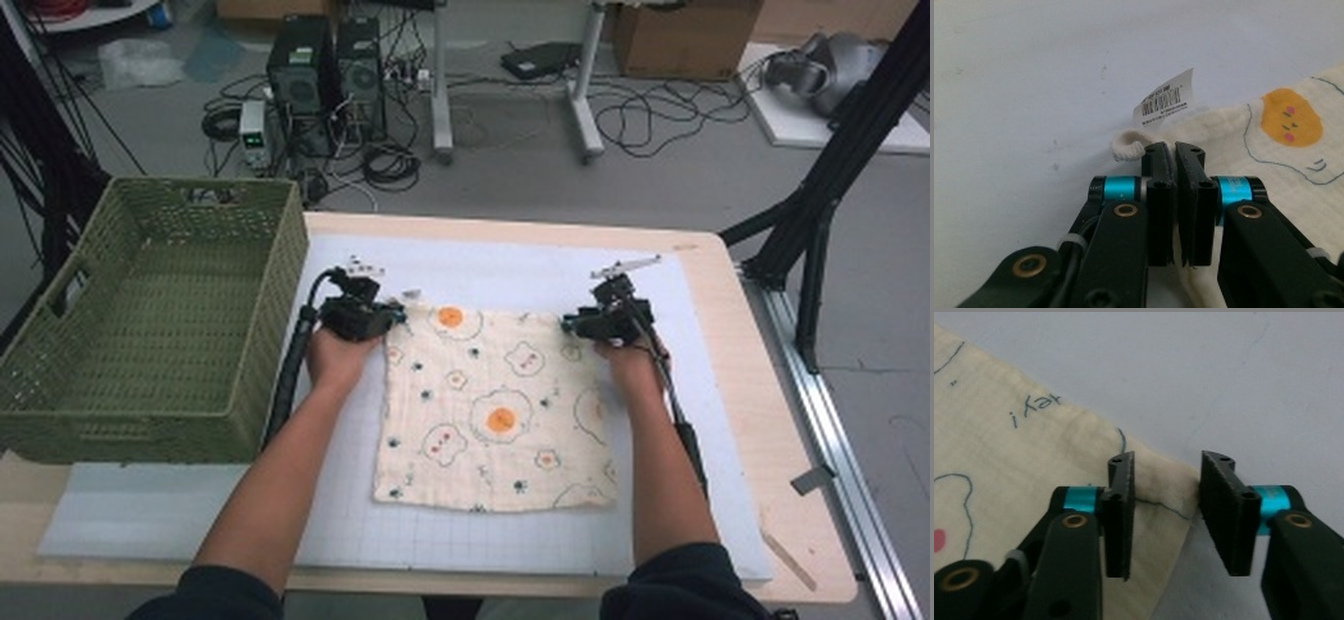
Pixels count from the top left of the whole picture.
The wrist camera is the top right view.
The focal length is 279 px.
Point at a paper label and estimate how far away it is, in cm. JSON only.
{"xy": [1164, 98], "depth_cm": 11.5}
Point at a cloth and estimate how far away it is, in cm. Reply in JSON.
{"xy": [1318, 159], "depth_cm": 13.4}
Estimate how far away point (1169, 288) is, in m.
0.084
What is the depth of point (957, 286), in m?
0.089
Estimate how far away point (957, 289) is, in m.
0.089
